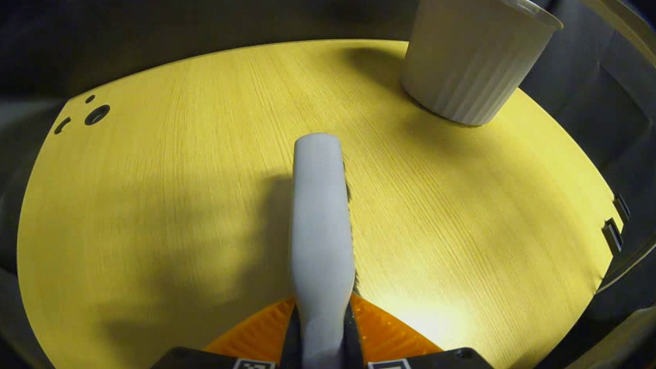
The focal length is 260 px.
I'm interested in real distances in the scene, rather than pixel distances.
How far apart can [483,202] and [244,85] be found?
31.3cm

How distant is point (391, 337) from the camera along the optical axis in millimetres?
87

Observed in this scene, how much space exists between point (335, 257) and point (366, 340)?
0.045m

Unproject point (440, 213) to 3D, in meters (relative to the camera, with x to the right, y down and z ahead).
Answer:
(0.100, 0.030, 0.208)

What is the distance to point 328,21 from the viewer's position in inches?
13.20

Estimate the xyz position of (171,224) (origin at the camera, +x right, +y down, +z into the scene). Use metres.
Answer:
(-0.128, 0.037, 0.177)

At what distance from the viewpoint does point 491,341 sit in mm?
141

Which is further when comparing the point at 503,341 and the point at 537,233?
the point at 537,233

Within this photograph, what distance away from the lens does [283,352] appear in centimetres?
7.7

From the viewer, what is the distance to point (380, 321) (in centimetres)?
10.1

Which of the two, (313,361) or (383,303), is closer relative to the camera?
(313,361)

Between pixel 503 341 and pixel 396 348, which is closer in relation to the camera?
pixel 396 348

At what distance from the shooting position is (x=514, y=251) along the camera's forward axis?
0.192m

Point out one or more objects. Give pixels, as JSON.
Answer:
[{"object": "ribbed white garbage bin", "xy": [471, 50]}, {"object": "wooden desktop", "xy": [175, 195]}, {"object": "small grey broom", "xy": [320, 227]}]

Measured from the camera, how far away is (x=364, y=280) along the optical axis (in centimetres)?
17.0

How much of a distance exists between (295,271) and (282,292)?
6.6 cm

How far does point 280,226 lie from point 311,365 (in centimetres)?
12.2

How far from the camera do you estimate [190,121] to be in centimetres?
24.3
